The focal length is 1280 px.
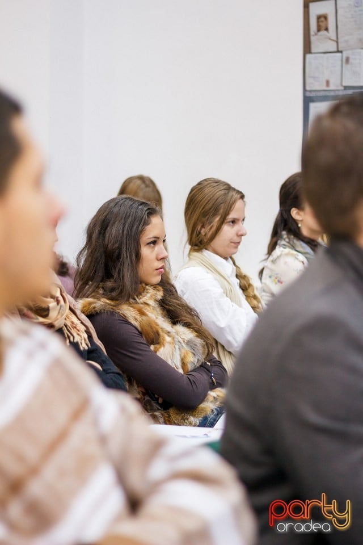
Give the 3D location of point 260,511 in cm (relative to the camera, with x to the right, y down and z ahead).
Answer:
(12, 37, 199)

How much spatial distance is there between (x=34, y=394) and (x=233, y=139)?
703 centimetres

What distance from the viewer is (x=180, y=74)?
860 centimetres

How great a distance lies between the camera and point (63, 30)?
25.9ft

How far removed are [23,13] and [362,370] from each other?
19.9 feet

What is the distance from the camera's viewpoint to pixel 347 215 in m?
2.01

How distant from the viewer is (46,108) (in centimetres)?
755

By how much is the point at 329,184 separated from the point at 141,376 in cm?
245

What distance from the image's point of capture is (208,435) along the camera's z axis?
3218 mm

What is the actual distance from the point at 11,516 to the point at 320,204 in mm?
851

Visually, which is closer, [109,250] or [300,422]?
[300,422]

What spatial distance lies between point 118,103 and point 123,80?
159 mm

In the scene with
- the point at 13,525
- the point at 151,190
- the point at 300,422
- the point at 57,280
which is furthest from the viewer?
the point at 151,190

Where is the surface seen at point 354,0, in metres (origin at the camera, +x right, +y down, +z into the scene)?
(1.07, -1.68, 7.88)

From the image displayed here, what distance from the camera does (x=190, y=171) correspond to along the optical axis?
8.57 metres

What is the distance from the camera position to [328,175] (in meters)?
1.99

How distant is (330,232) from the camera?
6.83ft

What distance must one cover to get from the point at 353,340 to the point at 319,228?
1.16ft

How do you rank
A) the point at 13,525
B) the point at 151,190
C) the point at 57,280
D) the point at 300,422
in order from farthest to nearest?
the point at 151,190 > the point at 57,280 > the point at 300,422 > the point at 13,525

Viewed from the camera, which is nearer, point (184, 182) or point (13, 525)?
point (13, 525)

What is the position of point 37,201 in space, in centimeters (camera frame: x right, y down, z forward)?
(-17, -8, 151)

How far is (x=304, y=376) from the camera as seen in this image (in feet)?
6.00
